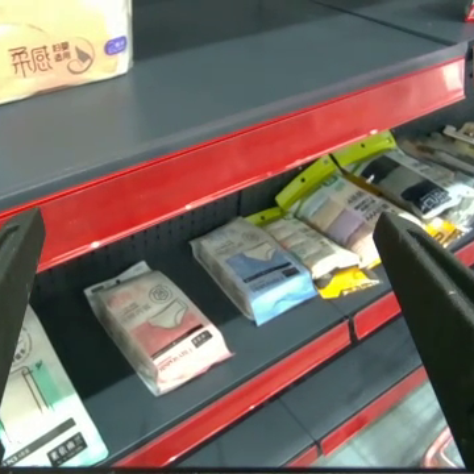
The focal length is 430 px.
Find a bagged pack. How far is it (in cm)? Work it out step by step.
Pixel: (167, 337)
Endpoints: (121, 349), (188, 300)
Span in pixels = sqrt((188 - 121)^2 + (349 - 300)^2) = 83 px
Actual span: about 12.5 cm
Distance = focal length * actual span / span in pixels = 430 * 12.5 / 83 = 64.8 cm
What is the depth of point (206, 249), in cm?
76.5
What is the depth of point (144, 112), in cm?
31.9
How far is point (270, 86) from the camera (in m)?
0.345
